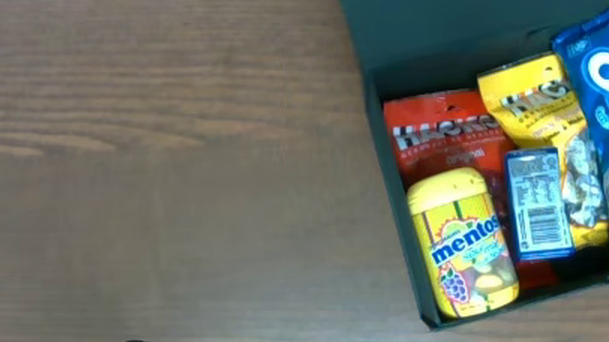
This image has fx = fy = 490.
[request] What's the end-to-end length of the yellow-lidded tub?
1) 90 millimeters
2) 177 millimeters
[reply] 1)
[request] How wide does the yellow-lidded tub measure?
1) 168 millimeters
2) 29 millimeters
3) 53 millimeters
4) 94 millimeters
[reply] 3)
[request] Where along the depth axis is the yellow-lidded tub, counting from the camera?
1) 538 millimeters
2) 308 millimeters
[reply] 2)
